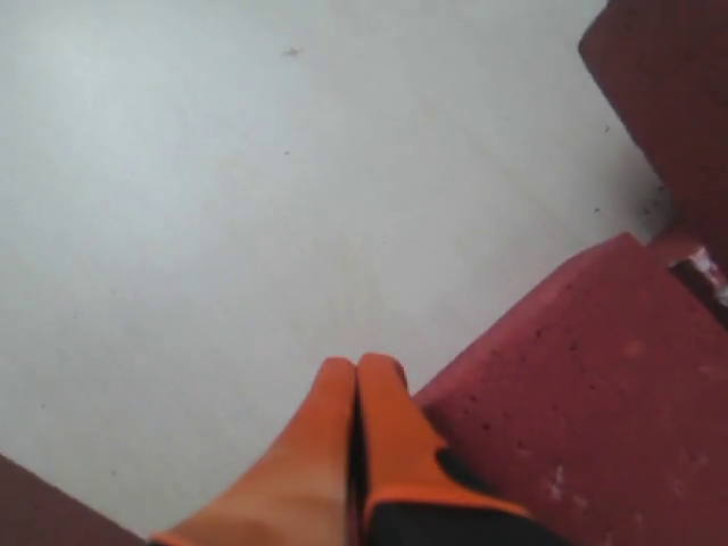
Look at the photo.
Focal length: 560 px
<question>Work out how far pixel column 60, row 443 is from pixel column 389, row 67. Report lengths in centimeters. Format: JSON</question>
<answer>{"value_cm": 16.7}</answer>
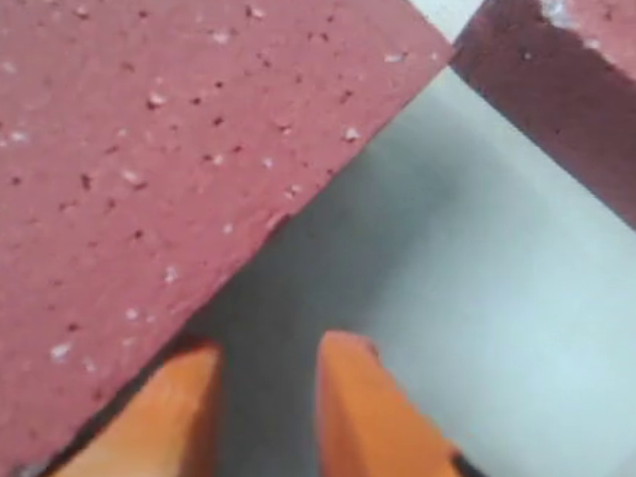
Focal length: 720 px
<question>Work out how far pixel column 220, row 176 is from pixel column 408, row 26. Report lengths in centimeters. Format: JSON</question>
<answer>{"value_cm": 4.1}</answer>
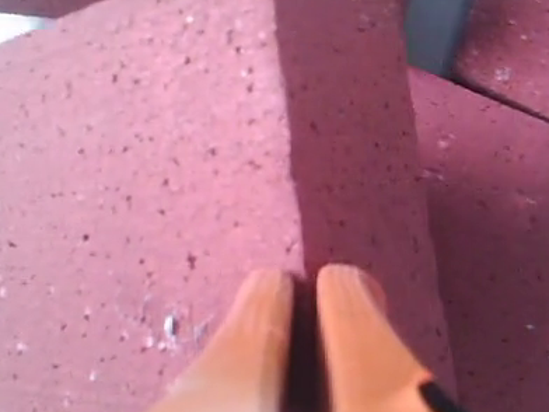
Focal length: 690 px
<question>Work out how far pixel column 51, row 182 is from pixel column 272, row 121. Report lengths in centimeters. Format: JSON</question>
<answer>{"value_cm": 6.4}</answer>
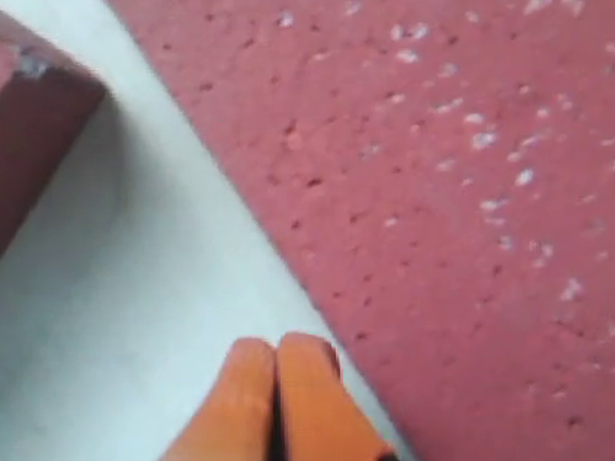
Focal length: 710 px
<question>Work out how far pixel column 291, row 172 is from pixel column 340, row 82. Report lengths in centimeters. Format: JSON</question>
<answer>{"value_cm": 2.3}</answer>
